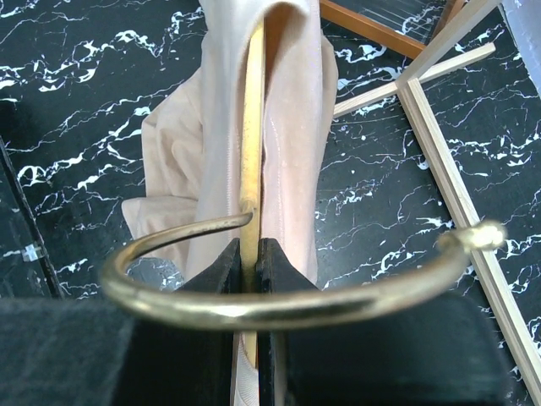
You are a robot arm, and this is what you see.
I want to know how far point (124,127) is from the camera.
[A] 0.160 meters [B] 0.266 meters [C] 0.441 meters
[C] 0.441 meters
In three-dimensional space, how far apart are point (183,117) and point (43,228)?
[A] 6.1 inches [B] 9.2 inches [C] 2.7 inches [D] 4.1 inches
[B] 9.2 inches
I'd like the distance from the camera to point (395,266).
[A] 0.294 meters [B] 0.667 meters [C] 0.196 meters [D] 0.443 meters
[D] 0.443 meters
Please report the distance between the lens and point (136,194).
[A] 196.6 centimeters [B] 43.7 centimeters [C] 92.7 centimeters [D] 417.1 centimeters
[B] 43.7 centimeters
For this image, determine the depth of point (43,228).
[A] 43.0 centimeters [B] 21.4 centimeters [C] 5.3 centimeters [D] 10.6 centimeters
[A] 43.0 centimeters
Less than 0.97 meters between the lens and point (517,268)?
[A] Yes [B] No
[A] Yes
